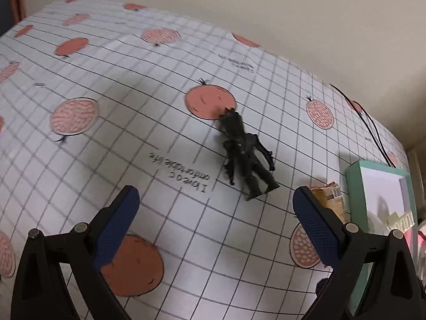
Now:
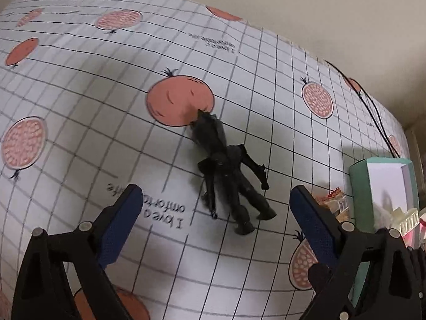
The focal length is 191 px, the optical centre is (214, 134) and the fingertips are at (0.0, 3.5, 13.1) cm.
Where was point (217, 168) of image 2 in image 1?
[237, 147]
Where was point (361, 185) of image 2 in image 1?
[355, 183]
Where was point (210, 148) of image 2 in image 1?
[233, 133]
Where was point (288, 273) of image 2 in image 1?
[289, 247]
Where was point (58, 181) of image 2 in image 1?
[106, 147]
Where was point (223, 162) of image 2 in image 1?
[241, 143]
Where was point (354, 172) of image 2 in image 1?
[349, 173]
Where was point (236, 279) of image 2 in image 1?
[245, 242]
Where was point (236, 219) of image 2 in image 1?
[248, 189]
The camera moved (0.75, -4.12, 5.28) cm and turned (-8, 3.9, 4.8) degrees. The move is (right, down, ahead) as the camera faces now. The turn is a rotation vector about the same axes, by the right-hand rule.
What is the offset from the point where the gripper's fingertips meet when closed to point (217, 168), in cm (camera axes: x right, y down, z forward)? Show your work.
Same point in image 1: (237, 147)
Lens distortion: small
Corrected for the turn = (237, 147) rotated by (8, -3.9, -4.8) degrees = (224, 119)
Parallax in y = 119 - 168 = -49 px
Pixels from centre = 119 - 134 = -15 px
Depth = (focal length · move down - pixels from centre · move ahead) / parallax = (191 · (-4.12) - (-15) · 5.28) / (-49) = (-786.92 - (-79.2)) / (-49) = -707.72 / (-49) = 14.4 cm
Right of the camera = (x - centre x) · depth / focal length = (217 - 214) · 14.4 / 191 = 0.2 cm
Down from the camera = (y - centre y) · depth / focal length = (168 - 134) · 14.4 / 191 = 2.6 cm
Offset = (right, down, depth) - fingertips = (0.2, 2.6, 14.4) - (0.0, 3.5, 13.1) = (0.2, -0.9, 1.3) cm
If I closed now, would that point be between the fingertips? no
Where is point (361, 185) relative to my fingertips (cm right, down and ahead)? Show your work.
Same point in image 1: (355, 183)
Lens distortion: too large to triangulate
Estimated depth ≈ 18.0 cm
Right of the camera ≈ 18.2 cm
Down from the camera ≈ 6.3 cm
Offset = (right, down, depth) - fingertips = (18.2, 6.3, 18.0) - (0.0, 3.5, 13.1) = (18.2, 2.8, 4.9) cm
If I closed now, would that point be between the fingertips? no
